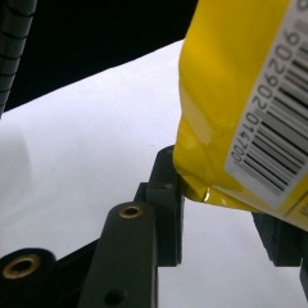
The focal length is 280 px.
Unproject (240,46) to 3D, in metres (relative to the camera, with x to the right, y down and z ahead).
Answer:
(0.016, -0.020, 0.050)

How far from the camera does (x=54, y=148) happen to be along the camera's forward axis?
1.054 feet

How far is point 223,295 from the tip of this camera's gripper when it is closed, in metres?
0.112

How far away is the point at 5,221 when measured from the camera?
0.270 metres

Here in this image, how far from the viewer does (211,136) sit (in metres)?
0.066

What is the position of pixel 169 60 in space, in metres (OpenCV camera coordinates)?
(0.024, -0.132, 0.396)

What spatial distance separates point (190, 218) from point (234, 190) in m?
0.159

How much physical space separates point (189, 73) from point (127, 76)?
34.0 centimetres

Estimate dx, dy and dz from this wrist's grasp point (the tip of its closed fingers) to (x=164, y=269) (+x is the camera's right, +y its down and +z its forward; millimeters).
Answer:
(-17, 76, 91)

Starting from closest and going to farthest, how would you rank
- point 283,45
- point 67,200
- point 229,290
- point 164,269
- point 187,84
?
point 283,45
point 187,84
point 229,290
point 164,269
point 67,200

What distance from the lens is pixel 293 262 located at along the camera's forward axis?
3.16 inches

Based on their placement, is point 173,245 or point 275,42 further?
point 173,245

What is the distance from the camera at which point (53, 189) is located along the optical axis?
0.924 ft

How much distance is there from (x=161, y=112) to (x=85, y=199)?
0.128 meters

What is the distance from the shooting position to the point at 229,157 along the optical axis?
0.064 m

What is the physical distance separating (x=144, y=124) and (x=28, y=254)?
0.256m

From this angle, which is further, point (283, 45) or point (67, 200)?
point (67, 200)

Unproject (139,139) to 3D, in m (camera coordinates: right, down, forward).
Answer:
(-0.014, -0.016, 0.300)

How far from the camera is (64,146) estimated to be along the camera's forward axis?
31.8cm

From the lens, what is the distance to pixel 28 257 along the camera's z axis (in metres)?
0.065

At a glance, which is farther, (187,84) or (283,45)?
(187,84)

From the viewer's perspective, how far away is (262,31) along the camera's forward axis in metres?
0.045

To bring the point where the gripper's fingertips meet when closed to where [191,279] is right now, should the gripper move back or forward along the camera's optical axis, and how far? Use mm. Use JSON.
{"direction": "forward", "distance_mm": 81}

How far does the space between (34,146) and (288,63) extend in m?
0.325

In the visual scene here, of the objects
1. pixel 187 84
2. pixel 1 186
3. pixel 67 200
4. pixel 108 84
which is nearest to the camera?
pixel 187 84

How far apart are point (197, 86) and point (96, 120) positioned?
0.286 m

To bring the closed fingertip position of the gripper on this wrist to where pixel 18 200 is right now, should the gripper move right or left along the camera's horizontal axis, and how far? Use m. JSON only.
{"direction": "left", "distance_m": 0.151}
